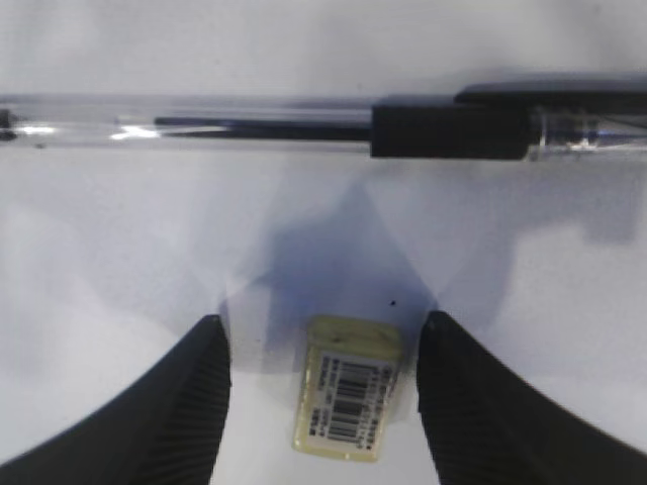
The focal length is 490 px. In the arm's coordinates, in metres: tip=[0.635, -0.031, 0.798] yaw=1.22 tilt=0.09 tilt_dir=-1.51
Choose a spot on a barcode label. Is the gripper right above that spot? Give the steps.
Barcode label: pixel (354, 384)
Going straight down, the gripper lands at: (320, 326)
Gap right in the picture ≈ 0.009 m
Gap up in the picture ≈ -0.006 m
Picture right, in the arm's axes = (cos(yaw), sin(yaw)) = (cos(1.22), sin(1.22)) = (0.344, 0.939)
Picture up, in the arm's axes = (-sin(yaw), cos(yaw)) = (-0.939, 0.344)
Move = gap right × picture right + gap up × picture up = 0.009 × (0.344, 0.939) + (-0.006) × (-0.939, 0.344) = (0.009, 0.006) m
Goal = tip + move = (0.635, -0.031) + (0.009, 0.006) = (0.644, -0.025) m
Distance to move = √(0.009² + 0.006²) = 0.011 m
Lined up (within 0.02 m)? 0.011 < 0.02, so yes
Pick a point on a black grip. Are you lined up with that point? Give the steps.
Black grip: pixel (407, 131)
Going straight down, the gripper lands at: (320, 326)
Gap right in the picture ≈ 0.017 m
Gap up in the picture ≈ 0.051 m
Picture right, in the arm's axes = (cos(yaw), sin(yaw)) = (cos(1.22), sin(1.22)) = (0.344, 0.939)
Picture up, in the arm's axes = (-sin(yaw), cos(yaw)) = (-0.939, 0.344)
Move = gap right × picture right + gap up × picture up = 0.017 × (0.344, 0.939) + 0.051 × (-0.939, 0.344) = (-0.042, 0.034) m
Goal = tip + move = (0.635, -0.031) + (-0.042, 0.034) = (0.593, 0.003) m
Distance to move = √((-0.042)² + 0.034²) = 0.054 m
Lined up (within 0.02 m)? 0.054 ≥ 0.02, so no
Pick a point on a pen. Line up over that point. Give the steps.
Pen: pixel (495, 121)
Going straight down, the gripper lands at: (320, 326)
Gap right in the picture ≈ 0.033 m
Gap up in the picture ≈ 0.053 m
Picture right, in the arm's axes = (cos(yaw), sin(yaw)) = (cos(1.22), sin(1.22)) = (0.344, 0.939)
Picture up, in the arm's axes = (-sin(yaw), cos(yaw)) = (-0.939, 0.344)
Move = gap right × picture right + gap up × picture up = 0.033 × (0.344, 0.939) + 0.053 × (-0.939, 0.344) = (-0.038, 0.049) m
Goal = tip + move = (0.635, -0.031) + (-0.038, 0.049) = (0.597, 0.018) m
Distance to move = √((-0.038)² + 0.049²) = 0.062 m
Lined up before moving (within 0.02 m)? 0.062 ≥ 0.02, so no
